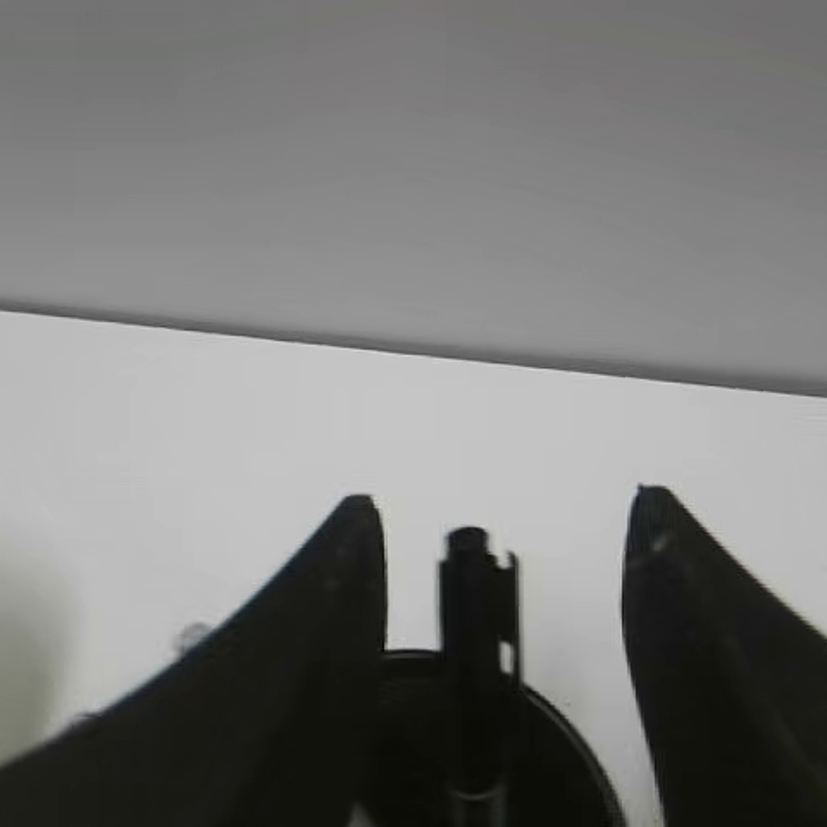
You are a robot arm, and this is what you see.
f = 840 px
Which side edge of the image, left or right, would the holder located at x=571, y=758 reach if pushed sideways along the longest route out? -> left
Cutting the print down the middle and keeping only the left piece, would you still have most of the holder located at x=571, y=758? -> no
